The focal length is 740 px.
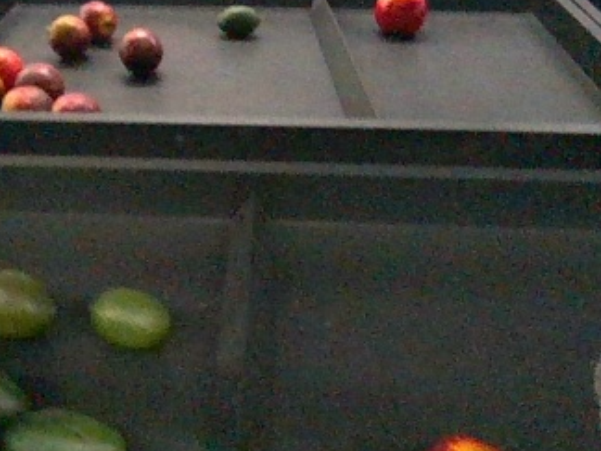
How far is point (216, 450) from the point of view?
23.66 inches

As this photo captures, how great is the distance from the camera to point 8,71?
1.072 meters

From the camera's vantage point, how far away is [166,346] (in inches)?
28.06

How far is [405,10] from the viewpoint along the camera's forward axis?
53.85 inches

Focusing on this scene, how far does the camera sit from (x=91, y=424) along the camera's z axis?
0.580m

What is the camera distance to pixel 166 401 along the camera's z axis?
0.656 m
